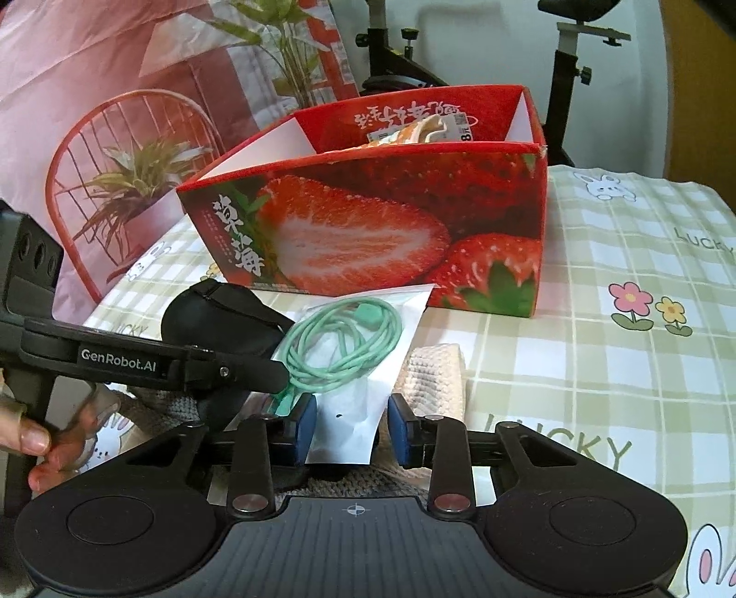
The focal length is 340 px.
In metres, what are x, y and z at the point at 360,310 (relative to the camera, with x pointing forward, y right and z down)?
(0.212, 0.006, -0.007)

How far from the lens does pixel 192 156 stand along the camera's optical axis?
2.078ft

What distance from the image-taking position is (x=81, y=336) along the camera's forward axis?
0.349 ft

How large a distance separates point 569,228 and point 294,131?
360mm

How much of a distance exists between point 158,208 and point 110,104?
262mm

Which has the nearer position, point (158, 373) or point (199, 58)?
point (158, 373)

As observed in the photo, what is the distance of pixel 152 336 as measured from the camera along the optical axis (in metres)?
0.354

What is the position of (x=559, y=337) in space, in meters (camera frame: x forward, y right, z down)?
(0.207, 0.144, 0.011)

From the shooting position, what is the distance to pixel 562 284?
0.781 ft

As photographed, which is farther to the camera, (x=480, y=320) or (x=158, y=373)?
(x=480, y=320)

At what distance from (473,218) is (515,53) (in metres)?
1.164

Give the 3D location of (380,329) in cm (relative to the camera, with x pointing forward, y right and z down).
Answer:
(18.6, 1.6, 0.4)

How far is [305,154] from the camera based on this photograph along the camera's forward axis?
1.398 feet

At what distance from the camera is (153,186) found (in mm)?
587

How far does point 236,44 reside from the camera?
58.5 centimetres

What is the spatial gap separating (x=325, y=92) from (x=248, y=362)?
951 millimetres

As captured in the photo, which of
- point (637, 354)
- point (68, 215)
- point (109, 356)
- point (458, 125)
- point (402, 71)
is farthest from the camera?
point (402, 71)

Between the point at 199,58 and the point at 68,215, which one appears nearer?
the point at 68,215

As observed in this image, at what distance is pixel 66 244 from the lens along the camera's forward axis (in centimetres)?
47.5

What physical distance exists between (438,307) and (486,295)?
43 mm

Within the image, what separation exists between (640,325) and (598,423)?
9.4 centimetres

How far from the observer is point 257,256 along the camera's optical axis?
305 millimetres

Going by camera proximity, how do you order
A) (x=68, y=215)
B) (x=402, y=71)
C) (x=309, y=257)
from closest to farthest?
(x=309, y=257) < (x=68, y=215) < (x=402, y=71)
